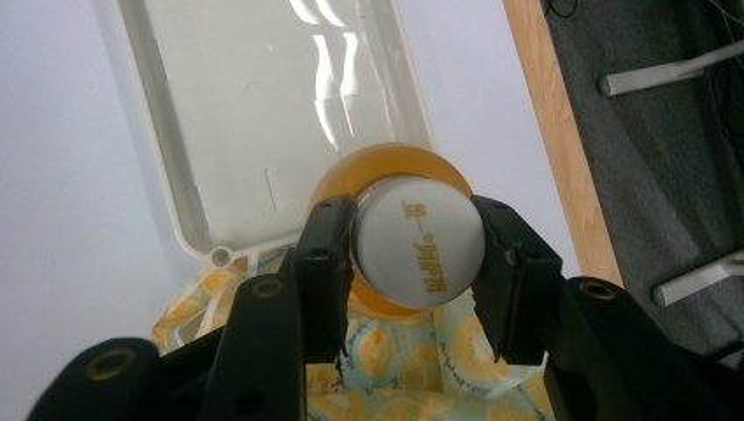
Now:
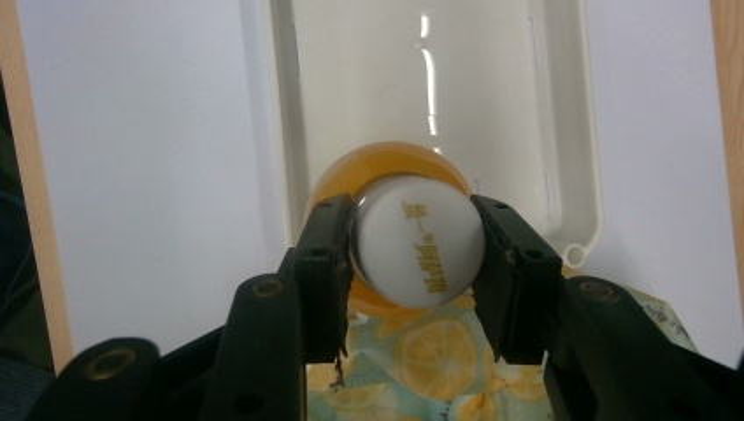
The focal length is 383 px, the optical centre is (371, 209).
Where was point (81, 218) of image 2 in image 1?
out of view
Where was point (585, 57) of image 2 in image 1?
[404, 42]
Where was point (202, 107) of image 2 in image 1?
[77, 120]
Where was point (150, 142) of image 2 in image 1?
[27, 158]
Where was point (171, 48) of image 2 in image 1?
[34, 69]
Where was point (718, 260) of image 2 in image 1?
[544, 190]
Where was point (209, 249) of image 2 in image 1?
[105, 247]
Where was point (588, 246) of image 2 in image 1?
hidden
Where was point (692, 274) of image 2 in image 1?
[527, 204]
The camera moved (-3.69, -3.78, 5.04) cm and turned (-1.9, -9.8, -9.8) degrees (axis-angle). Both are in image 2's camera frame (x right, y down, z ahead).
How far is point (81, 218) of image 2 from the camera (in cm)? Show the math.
In image 1: out of view, so can't triangulate
Estimated depth ≈ 23.9 cm
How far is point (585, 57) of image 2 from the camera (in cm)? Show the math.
In image 1: (404, 42)
Lens distortion: small
Corrected for the turn = (404, 42) rotated by (1.9, 9.8, 9.8) degrees = (503, 34)
Parallax in x = 503 - 585 = -82 px
Pixels from centre = 503 - 371 = 132 px
Depth = (focal length × move right - pixels from centre × move ahead) / parallax = (383 × (-3.69) - 132 × 5.04) / (-82) = (-1413.27 - 665.28) / (-82) = -2078.55 / (-82) = 25.3 cm
